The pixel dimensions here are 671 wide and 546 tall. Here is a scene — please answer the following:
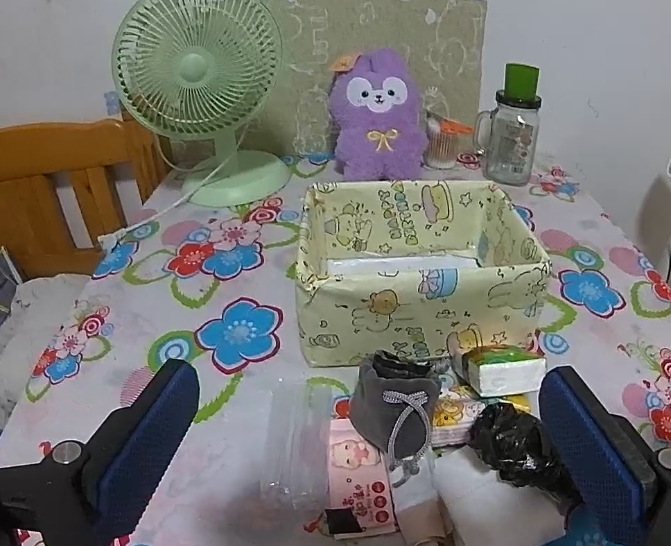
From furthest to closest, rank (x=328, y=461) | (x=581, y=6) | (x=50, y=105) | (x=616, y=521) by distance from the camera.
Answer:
(x=50, y=105) > (x=581, y=6) > (x=328, y=461) > (x=616, y=521)

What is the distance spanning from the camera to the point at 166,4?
15.67 inches

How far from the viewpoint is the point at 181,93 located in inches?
18.09

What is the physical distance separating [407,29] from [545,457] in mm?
645

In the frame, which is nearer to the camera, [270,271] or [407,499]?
[407,499]

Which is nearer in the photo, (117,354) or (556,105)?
(117,354)

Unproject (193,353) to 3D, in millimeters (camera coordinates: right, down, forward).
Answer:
(-133, 76, 380)

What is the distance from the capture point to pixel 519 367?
279 mm

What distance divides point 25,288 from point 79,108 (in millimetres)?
355

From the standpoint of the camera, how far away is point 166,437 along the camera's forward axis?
93mm

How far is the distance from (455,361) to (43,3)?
896 millimetres

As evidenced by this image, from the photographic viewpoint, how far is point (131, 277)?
471mm

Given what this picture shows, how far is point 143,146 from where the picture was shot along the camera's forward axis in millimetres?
687

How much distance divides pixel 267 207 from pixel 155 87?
0.758ft

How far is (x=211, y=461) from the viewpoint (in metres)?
0.291

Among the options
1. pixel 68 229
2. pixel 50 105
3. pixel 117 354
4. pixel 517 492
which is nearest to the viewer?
pixel 517 492

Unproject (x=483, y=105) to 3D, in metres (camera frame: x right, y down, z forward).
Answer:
(0.262, -0.296, 0.686)

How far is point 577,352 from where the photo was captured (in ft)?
1.147

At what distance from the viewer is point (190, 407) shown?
0.356 feet

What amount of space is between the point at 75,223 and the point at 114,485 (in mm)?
935

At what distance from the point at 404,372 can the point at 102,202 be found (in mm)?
745

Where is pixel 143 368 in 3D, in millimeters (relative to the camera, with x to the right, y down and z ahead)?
(-179, 90, 362)

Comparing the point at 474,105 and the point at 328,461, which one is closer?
the point at 328,461
